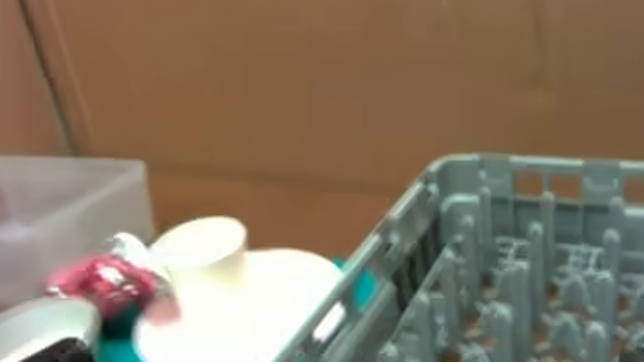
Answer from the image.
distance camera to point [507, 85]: 60.5 cm
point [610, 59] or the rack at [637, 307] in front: The rack at [637, 307]
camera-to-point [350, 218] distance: 69.2 cm
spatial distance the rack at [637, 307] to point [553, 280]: 7.1 cm
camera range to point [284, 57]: 74.7 cm
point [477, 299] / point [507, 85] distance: 25.8 cm
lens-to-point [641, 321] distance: 41.6 cm
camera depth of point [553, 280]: 47.4 cm
